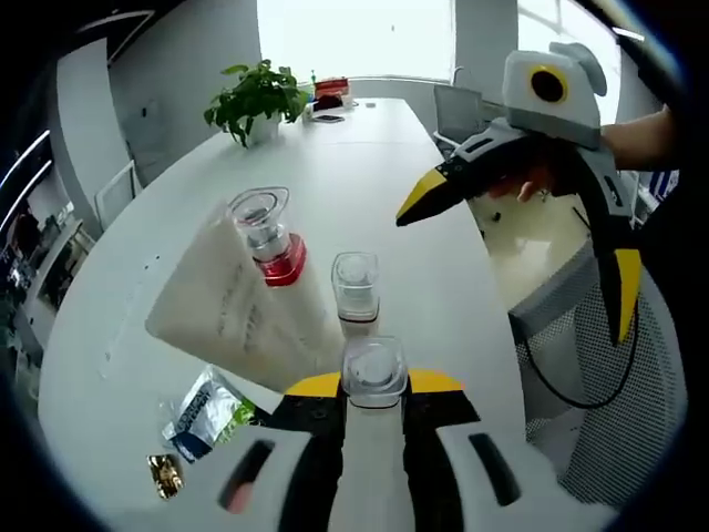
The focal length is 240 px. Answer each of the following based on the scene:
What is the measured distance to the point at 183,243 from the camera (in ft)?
1.20

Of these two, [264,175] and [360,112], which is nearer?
[264,175]

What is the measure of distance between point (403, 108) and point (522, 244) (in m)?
1.23

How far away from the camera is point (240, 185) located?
498mm

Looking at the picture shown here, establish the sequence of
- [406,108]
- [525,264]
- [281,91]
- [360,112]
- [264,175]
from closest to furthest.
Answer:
[264,175]
[281,91]
[360,112]
[406,108]
[525,264]

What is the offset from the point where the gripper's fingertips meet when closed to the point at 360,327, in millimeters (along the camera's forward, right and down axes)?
(42, 4, -5)

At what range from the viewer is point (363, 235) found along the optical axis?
344mm

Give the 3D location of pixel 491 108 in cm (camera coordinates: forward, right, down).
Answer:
(142.5, 113.7, -134.5)

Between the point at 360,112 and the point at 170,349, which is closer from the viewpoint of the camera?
the point at 170,349

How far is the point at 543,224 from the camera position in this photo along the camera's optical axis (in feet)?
5.05

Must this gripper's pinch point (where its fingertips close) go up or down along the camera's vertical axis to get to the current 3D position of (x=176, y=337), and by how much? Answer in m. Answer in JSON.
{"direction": "up", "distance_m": 0.028}

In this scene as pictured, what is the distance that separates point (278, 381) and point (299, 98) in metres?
0.90

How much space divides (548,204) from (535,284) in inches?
50.24

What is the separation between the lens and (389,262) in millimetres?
306

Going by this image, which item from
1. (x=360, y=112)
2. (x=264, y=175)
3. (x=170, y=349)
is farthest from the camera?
(x=360, y=112)

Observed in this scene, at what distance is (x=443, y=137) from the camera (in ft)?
3.95

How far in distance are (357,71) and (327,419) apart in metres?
2.39

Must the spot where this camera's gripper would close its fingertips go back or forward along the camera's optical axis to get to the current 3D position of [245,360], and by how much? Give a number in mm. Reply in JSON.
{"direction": "back", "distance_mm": 37}

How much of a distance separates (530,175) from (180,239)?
562mm

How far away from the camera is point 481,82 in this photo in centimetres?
142.5

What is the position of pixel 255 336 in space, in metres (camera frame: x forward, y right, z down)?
(0.095, -0.047, 0.032)

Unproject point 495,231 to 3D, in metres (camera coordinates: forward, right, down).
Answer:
(1.479, 0.996, -0.245)

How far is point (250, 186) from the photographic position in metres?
0.49

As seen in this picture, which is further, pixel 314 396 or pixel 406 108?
pixel 406 108

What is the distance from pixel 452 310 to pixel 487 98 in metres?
2.34

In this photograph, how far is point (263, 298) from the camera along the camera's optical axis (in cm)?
10.8

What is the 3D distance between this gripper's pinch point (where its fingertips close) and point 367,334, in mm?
49
